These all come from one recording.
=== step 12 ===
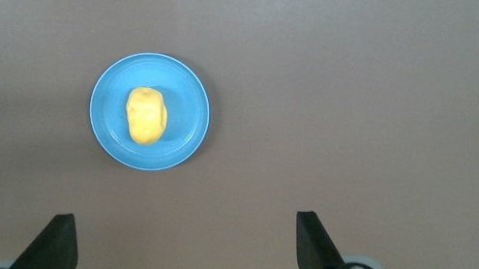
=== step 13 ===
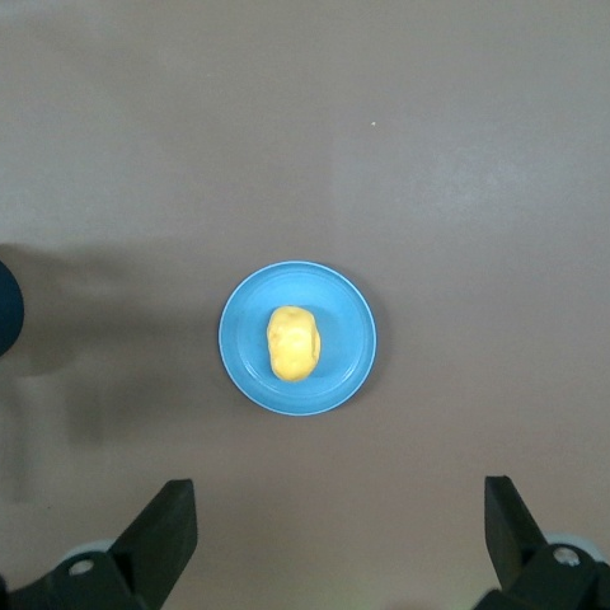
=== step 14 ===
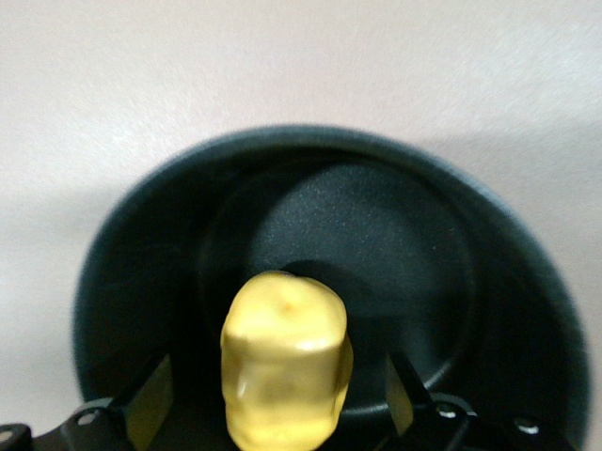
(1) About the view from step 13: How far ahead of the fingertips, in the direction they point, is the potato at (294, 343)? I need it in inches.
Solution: 16.5
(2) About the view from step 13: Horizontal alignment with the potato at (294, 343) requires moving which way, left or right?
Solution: left
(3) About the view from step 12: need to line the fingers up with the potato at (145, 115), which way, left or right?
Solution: left
